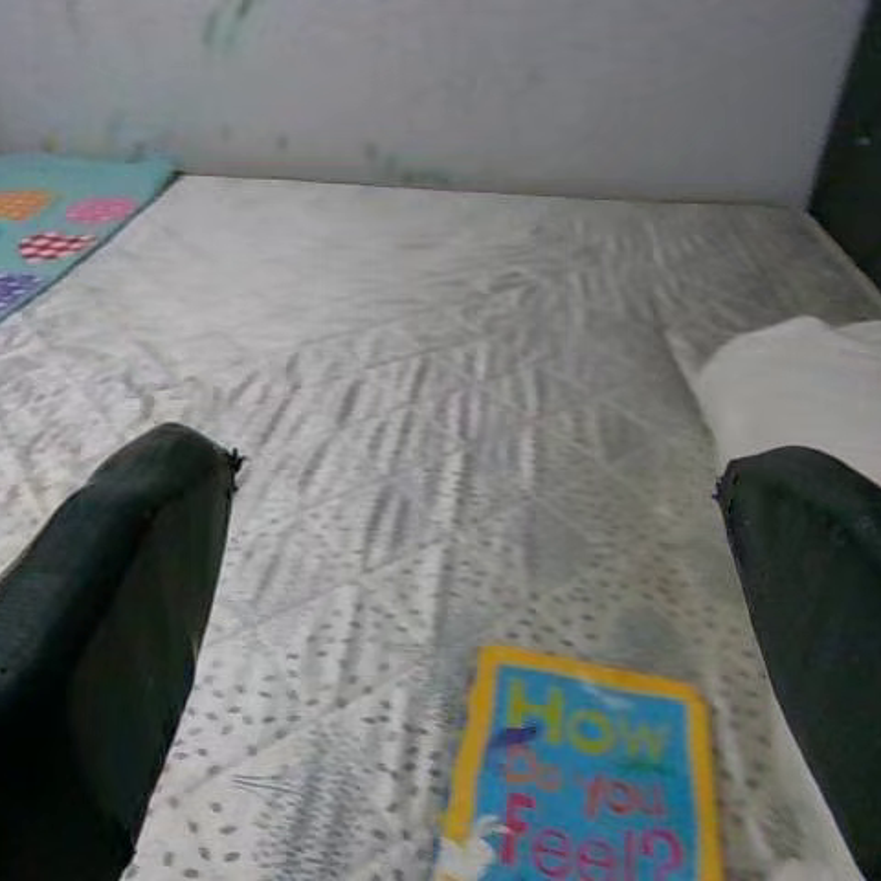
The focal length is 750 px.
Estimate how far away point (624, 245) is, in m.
1.210
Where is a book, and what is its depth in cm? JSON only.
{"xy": [586, 771], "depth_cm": 47.5}
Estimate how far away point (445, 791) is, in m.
0.467
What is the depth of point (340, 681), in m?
0.531
